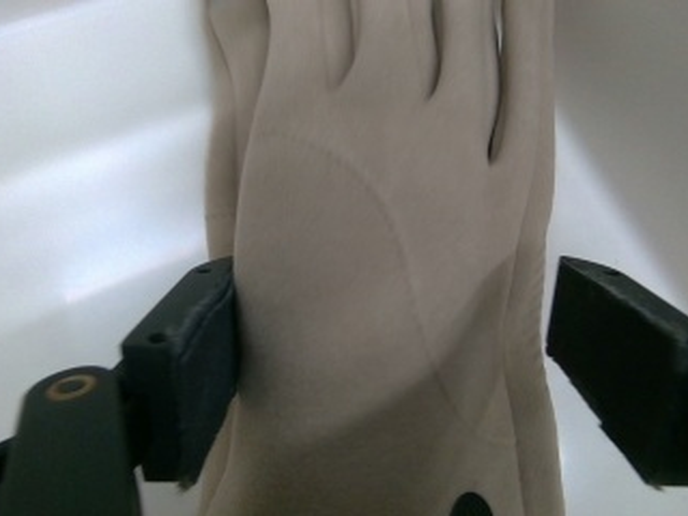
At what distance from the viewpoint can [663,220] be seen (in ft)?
0.507

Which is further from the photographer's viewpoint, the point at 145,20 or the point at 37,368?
the point at 145,20

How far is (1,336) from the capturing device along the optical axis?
0.128 meters

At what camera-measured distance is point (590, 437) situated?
13.3cm

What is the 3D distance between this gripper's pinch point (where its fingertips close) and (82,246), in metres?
0.092

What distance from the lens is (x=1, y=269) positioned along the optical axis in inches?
5.20

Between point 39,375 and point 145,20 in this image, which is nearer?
point 39,375

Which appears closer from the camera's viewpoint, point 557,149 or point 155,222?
point 155,222

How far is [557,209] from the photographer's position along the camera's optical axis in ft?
0.508

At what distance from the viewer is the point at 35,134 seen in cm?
14.2

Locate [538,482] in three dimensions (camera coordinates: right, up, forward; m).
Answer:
(0.047, -0.054, 0.111)

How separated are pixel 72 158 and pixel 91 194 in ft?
0.043

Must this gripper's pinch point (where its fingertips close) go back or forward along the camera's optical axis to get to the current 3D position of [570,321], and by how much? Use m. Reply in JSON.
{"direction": "back", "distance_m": 0.021}

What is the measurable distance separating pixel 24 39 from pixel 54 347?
96 millimetres

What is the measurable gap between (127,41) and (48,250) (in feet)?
0.232

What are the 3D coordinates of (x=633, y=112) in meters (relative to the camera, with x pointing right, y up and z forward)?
(0.099, 0.050, 0.155)

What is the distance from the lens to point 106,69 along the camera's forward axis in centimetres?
14.8

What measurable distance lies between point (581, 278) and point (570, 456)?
7.3cm

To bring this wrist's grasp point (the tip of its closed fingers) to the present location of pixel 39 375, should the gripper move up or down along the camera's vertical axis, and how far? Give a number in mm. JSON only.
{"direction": "down", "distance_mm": 24}

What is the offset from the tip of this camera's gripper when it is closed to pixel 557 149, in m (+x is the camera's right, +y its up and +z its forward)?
(0.062, 0.046, 0.048)

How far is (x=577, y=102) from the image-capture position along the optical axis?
16.3 cm

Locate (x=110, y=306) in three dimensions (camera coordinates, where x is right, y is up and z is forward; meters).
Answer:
(-0.065, -0.014, 0.133)

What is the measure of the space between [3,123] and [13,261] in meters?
0.043

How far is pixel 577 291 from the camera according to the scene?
0.090 m
